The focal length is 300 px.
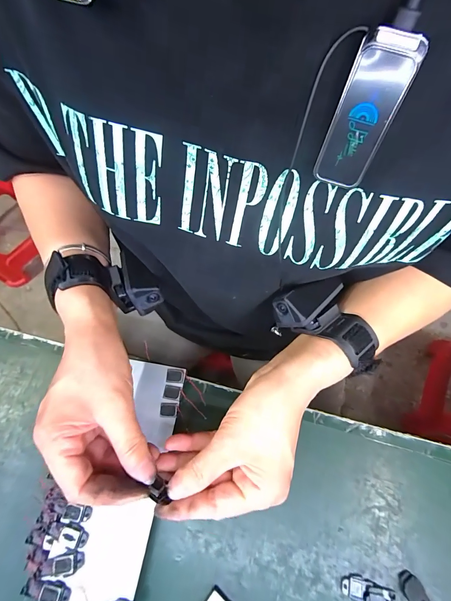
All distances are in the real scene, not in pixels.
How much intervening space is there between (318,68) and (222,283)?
156 mm

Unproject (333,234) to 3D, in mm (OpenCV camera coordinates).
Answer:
(70, -43, 196)

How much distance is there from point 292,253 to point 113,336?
14.8 centimetres

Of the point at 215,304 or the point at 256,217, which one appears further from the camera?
the point at 215,304

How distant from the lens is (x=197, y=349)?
21.46 inches

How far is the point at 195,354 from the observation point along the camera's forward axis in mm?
552

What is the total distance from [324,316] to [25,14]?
270 millimetres

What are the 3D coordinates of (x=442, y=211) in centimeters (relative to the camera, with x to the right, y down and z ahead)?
(13.5, -5.6, 18.8)

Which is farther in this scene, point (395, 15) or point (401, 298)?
point (401, 298)

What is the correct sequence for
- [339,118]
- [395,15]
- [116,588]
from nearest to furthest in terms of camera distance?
[395,15] → [339,118] → [116,588]

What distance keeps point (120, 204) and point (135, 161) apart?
0.03 metres

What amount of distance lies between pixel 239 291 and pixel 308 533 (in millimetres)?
218

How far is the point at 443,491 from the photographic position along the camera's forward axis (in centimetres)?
26.0

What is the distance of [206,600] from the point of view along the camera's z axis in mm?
243

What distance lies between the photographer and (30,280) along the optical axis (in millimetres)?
1183

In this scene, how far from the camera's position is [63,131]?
0.639ft

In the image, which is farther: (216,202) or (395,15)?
(216,202)

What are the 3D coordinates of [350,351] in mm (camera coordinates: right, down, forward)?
(99, 40, 239)

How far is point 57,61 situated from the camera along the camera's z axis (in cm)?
16.8

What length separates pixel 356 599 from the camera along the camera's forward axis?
0.24 metres

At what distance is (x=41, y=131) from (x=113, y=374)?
7.41 inches

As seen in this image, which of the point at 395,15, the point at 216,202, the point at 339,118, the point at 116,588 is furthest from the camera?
the point at 116,588

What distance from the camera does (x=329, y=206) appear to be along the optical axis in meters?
0.19
